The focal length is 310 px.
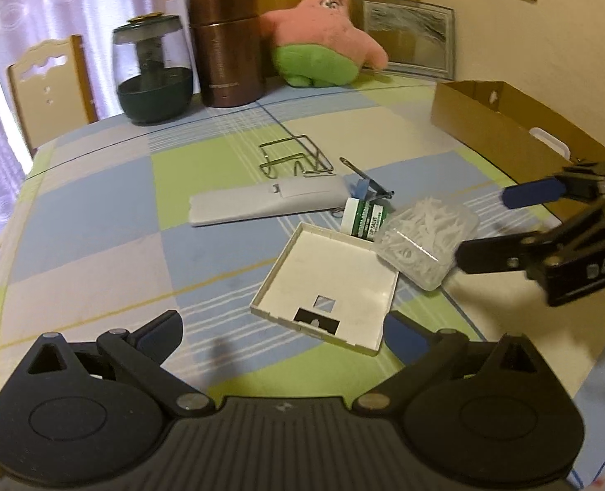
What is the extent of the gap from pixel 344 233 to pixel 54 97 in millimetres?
1115

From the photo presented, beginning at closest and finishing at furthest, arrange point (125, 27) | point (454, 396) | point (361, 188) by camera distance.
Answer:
point (454, 396) → point (361, 188) → point (125, 27)

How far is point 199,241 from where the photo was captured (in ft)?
0.790

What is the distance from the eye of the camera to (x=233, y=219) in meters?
0.254

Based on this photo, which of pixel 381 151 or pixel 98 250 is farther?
pixel 381 151

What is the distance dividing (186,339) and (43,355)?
0.119m

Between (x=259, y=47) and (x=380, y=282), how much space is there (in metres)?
0.404

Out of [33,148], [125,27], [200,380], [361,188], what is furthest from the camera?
[33,148]

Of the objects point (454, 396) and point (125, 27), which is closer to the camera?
point (454, 396)

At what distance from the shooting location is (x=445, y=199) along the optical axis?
0.924ft

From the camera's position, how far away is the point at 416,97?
47.2cm

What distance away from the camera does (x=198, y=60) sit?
0.386m

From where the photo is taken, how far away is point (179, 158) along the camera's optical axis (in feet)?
1.079

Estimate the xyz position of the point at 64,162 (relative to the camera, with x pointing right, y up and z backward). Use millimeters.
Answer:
(-341, 119, -336)

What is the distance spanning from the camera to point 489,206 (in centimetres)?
27.6

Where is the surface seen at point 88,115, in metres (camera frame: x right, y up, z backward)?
(-0.720, 0.443, -0.794)

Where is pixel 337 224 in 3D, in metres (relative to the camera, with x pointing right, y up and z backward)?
(0.029, 0.017, -0.258)

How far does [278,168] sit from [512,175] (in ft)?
0.932

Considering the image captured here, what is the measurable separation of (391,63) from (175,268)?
575mm

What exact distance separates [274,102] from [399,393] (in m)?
0.456

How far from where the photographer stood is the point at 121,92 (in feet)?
1.151

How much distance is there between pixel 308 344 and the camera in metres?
0.184

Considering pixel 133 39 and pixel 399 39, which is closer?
pixel 133 39
